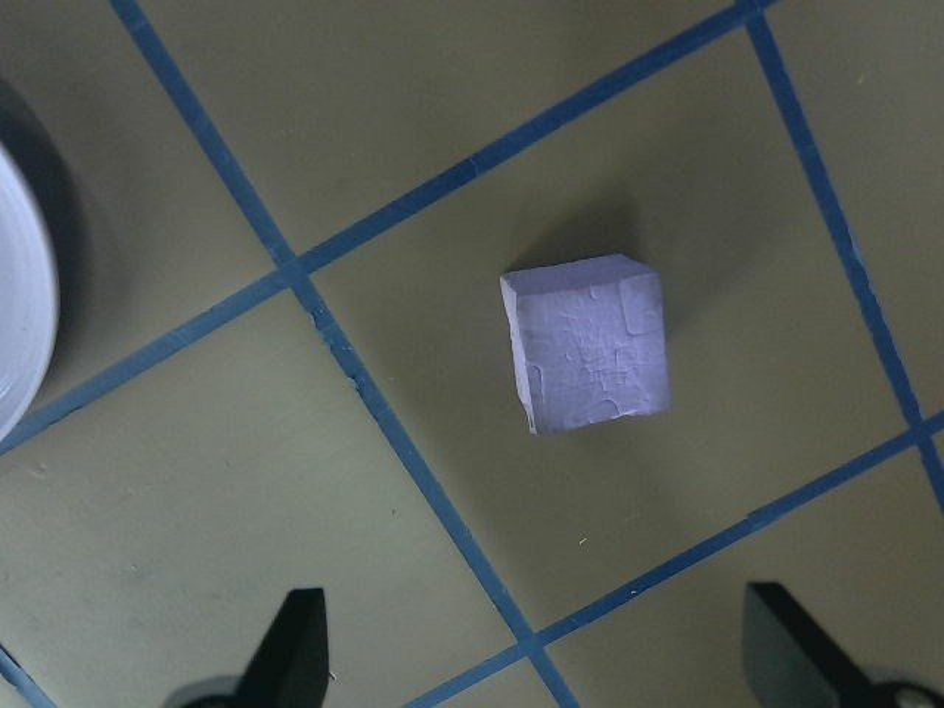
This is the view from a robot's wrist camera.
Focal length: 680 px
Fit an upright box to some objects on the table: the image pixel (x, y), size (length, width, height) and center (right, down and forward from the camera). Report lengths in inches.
- purple cube: [587, 335], [2.5, 2.4, 2.5], [1.8, -0.3, 12.0] in

